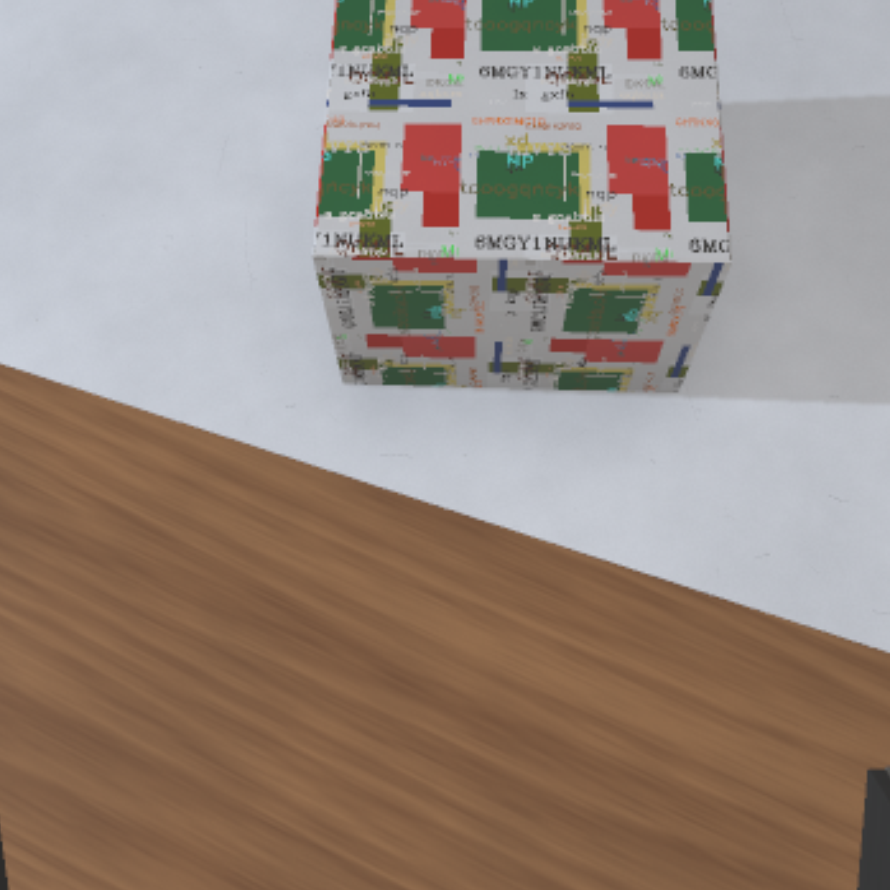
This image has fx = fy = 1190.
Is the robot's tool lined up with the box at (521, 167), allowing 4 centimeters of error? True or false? False.
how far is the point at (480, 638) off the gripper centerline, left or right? It's 2.2 centimeters to the right.
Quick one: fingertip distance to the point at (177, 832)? My estimate: 25.6 centimeters.
